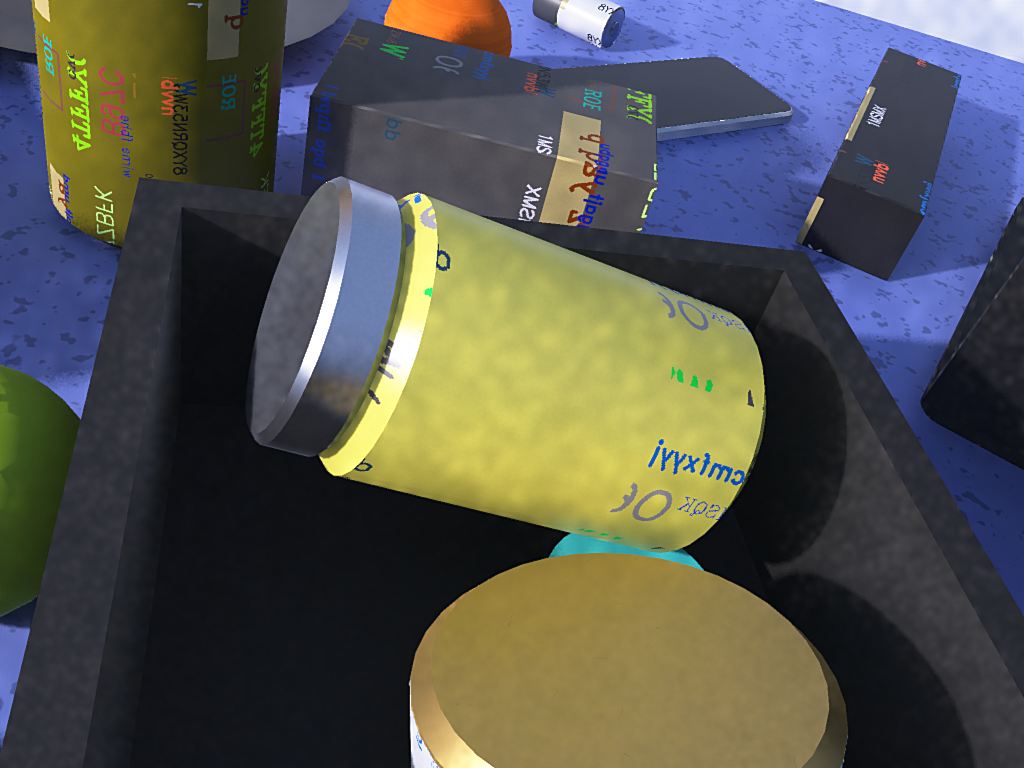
Input: In the real world, how long is the jar at (502, 373)? (Unit: centimetres) A rough figure will do. Just the number.
Output: 12
Input: Before the grasp: does the jar at (502, 373) fit within a 4 centimeters grip aperture? (yes/no)
Output: No.
Input: Depth of the jar at (502, 373) from the viewer? (Unit: centimetres) A rough figure will do. Just the number.
Output: 21
